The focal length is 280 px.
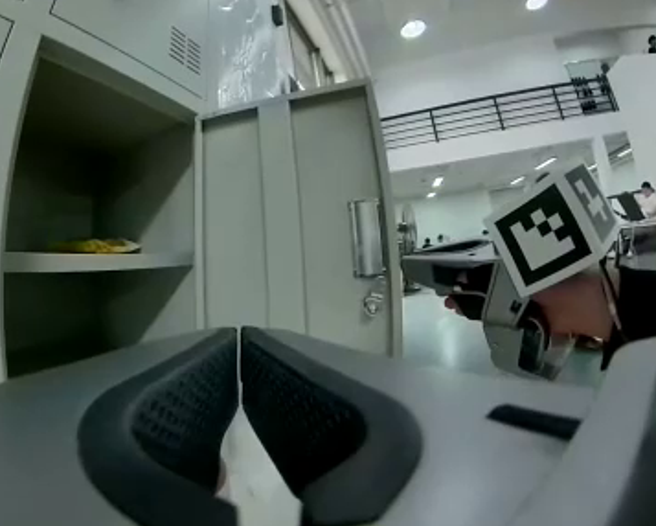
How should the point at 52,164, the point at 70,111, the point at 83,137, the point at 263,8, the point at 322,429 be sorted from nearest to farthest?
1. the point at 322,429
2. the point at 70,111
3. the point at 83,137
4. the point at 52,164
5. the point at 263,8

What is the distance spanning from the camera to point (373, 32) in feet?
15.47

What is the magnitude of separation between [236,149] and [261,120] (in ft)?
0.18

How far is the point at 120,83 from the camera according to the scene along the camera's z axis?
0.22 meters

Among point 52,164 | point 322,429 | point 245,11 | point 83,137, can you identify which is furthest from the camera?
point 245,11

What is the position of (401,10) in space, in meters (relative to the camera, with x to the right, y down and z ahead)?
(1.791, -4.604, 4.136)

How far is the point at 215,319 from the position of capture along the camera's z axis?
1.203 ft

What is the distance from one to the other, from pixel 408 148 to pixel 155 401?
6730mm

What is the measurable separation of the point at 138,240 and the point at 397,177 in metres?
6.34

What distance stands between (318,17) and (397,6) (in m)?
1.73

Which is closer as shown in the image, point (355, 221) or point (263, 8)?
point (355, 221)

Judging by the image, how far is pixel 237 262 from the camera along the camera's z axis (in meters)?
0.36

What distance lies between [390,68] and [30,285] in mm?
7512

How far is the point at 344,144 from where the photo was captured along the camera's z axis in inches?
13.46

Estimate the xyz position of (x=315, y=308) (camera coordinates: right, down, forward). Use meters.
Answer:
(-0.015, 0.055, 0.354)

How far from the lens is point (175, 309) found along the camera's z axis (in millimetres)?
416

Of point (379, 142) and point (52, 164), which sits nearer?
point (379, 142)

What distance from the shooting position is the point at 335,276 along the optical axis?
350mm

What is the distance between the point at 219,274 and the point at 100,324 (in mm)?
404

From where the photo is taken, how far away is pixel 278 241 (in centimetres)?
34.2

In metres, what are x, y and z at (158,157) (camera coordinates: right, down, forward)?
(-0.305, -0.188, 0.418)

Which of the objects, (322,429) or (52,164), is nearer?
(322,429)

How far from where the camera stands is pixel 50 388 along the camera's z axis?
0.163ft
